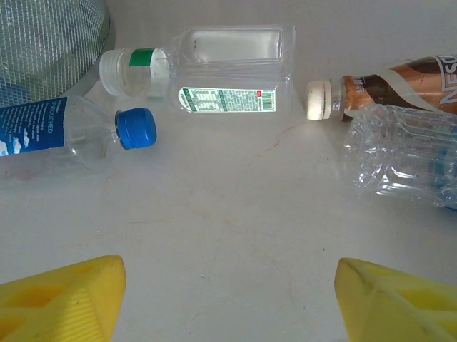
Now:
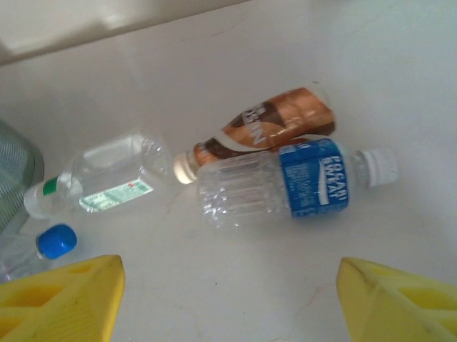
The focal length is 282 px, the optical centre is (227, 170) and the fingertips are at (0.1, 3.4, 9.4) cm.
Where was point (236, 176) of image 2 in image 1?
[421, 137]
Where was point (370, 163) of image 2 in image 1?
out of view
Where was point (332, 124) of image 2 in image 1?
out of view
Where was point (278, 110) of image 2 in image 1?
out of view
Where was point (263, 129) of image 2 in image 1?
out of view
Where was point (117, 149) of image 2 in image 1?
[248, 43]
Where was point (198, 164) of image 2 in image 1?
[347, 102]
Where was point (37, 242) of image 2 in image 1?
[116, 120]
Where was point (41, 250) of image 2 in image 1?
[118, 132]
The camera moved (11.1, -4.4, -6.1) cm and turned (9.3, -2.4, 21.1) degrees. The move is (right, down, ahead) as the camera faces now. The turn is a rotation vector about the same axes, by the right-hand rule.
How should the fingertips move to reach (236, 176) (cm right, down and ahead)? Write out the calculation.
Same point in image 1: (421, 137)
Lens distortion: small
Corrected for the turn = (421, 137) rotated by (-9.3, 2.4, -21.1) degrees = (416, 112)
Disparity in x = 416 − 236 = 180 px
Pixels from centre = 416 − 227 = 189 px
Depth = (focal length × move right − pixels from centre × move ahead) ÷ disparity = (282 × 11.1 − 189 × (-6.1)) ÷ 180 = (3130.2 − (-1152.9)) ÷ 180 = 4283.1 ÷ 180 = 23.8 cm
Right of the camera = (x − centre x) × depth ÷ focal length = (236 − 227) × 23.8 ÷ 282 = 0.8 cm
Down from the camera = (y − centre y) × depth ÷ focal length = (176 − 170) × 23.8 ÷ 282 = 0.5 cm
From the fingertips = (right, down, depth) − fingertips = (0.8, 0.5, 23.8) − (0.1, 3.4, 9.4) = (0.7, -2.9, 14.4) cm
If I closed now, would that point be between the fingertips? no
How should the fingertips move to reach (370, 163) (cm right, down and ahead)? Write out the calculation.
Same point in image 1: out of view, so can't triangulate
Depth ≈ 22.3 cm
Right of the camera = (x − centre x) × depth ÷ focal length = (370 − 227) × 22.3 ÷ 282 = 11.3 cm
Down from the camera = (y − centre y) × depth ÷ focal length = (163 − 170) × 22.3 ÷ 282 = -0.6 cm
From the fingertips = (right, down, depth) − fingertips = (11.3, -0.6, 22.3) − (0.1, 3.4, 9.4) = (11.2, -4.0, 12.9) cm
If I closed now, would that point be between the fingertips? no
